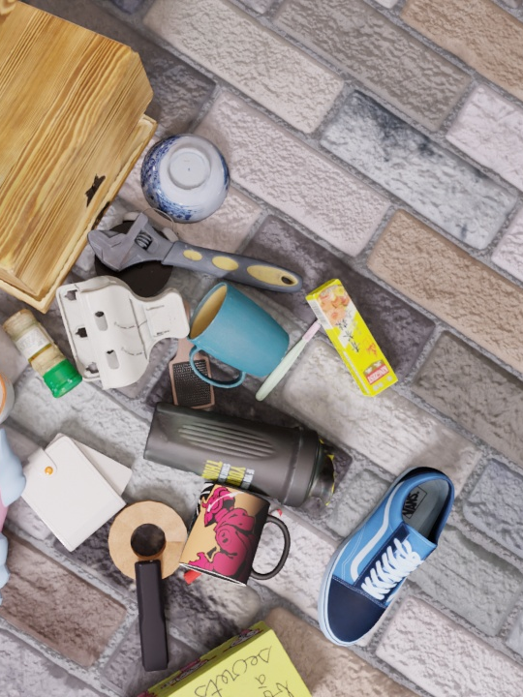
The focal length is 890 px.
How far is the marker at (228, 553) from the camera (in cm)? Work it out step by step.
Edges: (185, 562), (285, 562)
Actual size parallel to the image plane ≈ 12.1 cm
Size in the image = 285 − 185 = 100 px
Distance from the camera = focal length × actual size ÷ size in the image = 890 × 12.1 ÷ 100 = 107.7 cm
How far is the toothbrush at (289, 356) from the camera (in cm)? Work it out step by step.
Edges: (319, 322), (257, 400)
Actual size parallel to the image plane ≈ 12.2 cm
Size in the image = √((319 − 257)² + (400 − 322)²) = 100 px
Distance from the camera = focal length × actual size ÷ size in the image = 890 × 12.2 ÷ 100 = 108.6 cm
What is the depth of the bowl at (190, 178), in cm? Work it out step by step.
Edges: (140, 178), (230, 178)
Actual size parallel to the image plane ≈ 11.0 cm
Size in the image = 230 − 140 = 90 px
Distance from the camera = focal length × actual size ÷ size in the image = 890 × 11.0 ÷ 90 = 108.8 cm
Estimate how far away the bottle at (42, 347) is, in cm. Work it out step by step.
Edges: (12, 315), (70, 390)
Actual size parallel to the image plane ≈ 11.4 cm
Size in the image = √((70 − 12)² + (390 − 315)²) = 95 px
Distance from the camera = focal length × actual size ÷ size in the image = 890 × 11.4 ÷ 95 = 106.8 cm
